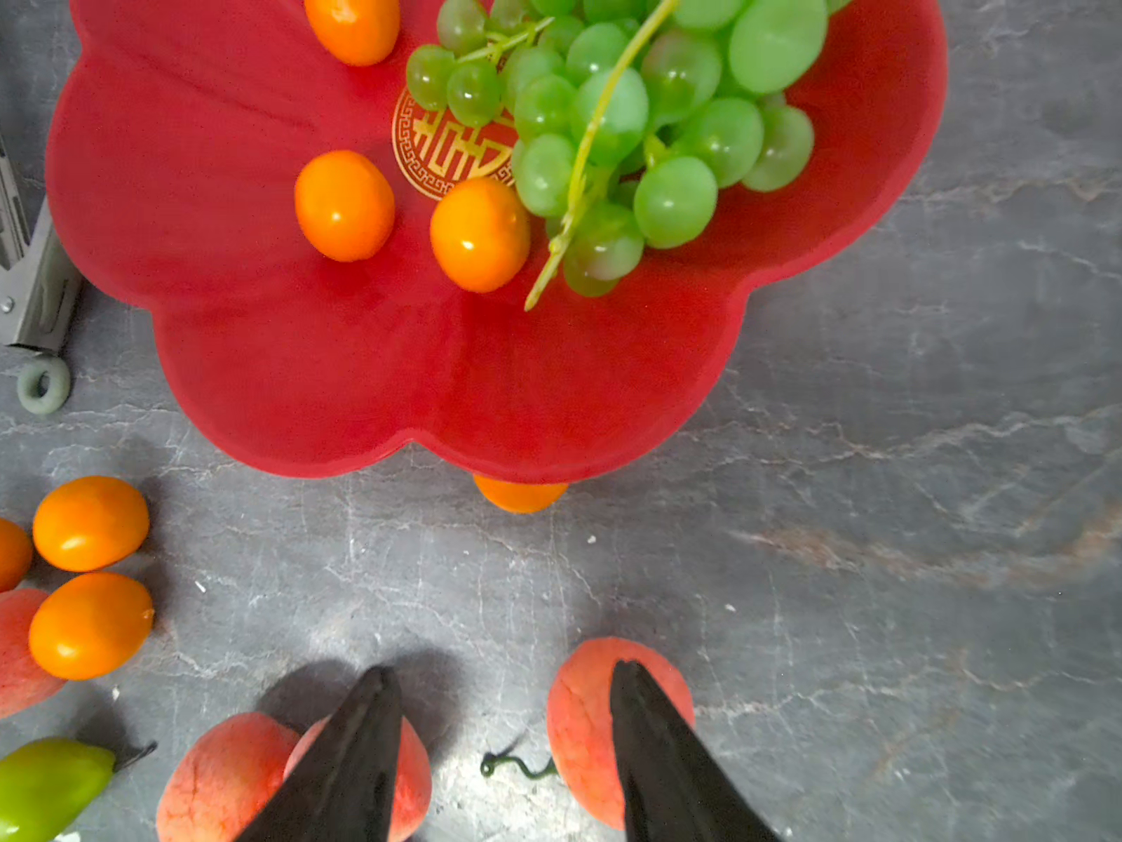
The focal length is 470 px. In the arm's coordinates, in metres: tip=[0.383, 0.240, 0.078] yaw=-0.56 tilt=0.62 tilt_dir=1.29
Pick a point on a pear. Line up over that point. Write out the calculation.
Pear: at (41, 788)
Going straight down, the gripper lands at: (536, 603)
Offset right in the image ≈ -0.169 m
Offset up in the image ≈ -0.059 m
Image right, in the arm's axes = (cos(yaw), sin(yaw)) = (cos(-0.56), sin(-0.56)) = (0.847, -0.531)
Image up, in the arm's axes = (-sin(yaw), cos(yaw)) = (0.531, 0.847)
Move = offset right × image right + offset up × image up = -0.169 × (0.847, -0.531) + (-0.059) × (0.531, 0.847) = (-0.174, 0.040) m
New position = tip + move = (0.383, 0.240) + (-0.174, 0.040) = (0.209, 0.280) m
Distance to move = √((-0.174)² + 0.040²) = 0.179 m
Already lined up (within 0.02 m)? 0.179 ≥ 0.02, so no
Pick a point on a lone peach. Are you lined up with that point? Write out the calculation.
Lone peach: at (579, 728)
Going straight down, the gripper lands at: (536, 603)
Offset right in the image ≈ 0.014 m
Offset up in the image ≈ -0.019 m
Image right, in the arm's axes = (cos(yaw), sin(yaw)) = (cos(-0.56), sin(-0.56)) = (0.847, -0.531)
Image up, in the arm's axes = (-sin(yaw), cos(yaw)) = (0.531, 0.847)
Move = offset right × image right + offset up × image up = 0.014 × (0.847, -0.531) + (-0.019) × (0.531, 0.847) = (0.002, -0.024) m
New position = tip + move = (0.383, 0.240) + (0.002, -0.024) = (0.385, 0.216) m
Distance to move = √(0.002² + (-0.024)²) = 0.024 m
Lined up (within 0.02 m)? 0.024 ≥ 0.02, so no
